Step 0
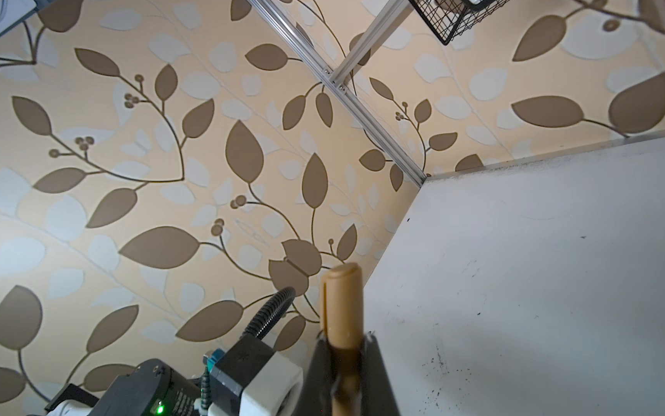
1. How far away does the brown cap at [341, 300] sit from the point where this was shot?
roughly 8.3 cm
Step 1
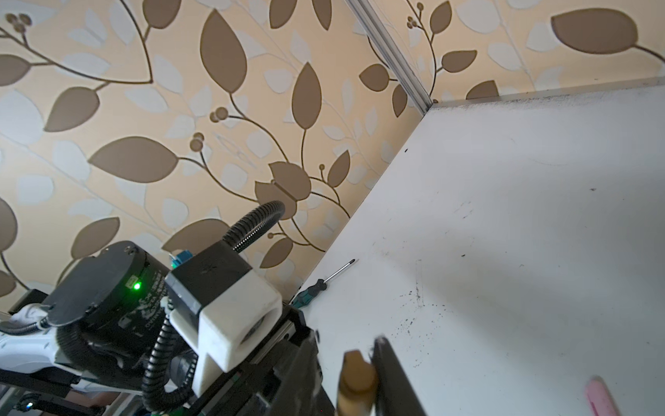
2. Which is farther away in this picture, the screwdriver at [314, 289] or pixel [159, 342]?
the screwdriver at [314, 289]
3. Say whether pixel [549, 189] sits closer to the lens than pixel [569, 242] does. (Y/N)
N
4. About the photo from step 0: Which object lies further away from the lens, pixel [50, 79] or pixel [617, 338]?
pixel [50, 79]
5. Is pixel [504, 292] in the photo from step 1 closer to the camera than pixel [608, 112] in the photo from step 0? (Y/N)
Y
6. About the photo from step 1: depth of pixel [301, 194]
roughly 75.0 cm
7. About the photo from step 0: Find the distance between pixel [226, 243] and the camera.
roughly 69.0 cm
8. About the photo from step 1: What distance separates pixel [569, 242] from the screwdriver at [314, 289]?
roughly 49.8 cm
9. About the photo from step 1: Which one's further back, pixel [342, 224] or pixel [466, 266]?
pixel [342, 224]
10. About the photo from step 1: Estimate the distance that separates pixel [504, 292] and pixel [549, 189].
roughly 16.8 cm
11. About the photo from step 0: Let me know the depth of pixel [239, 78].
roughly 71.5 cm
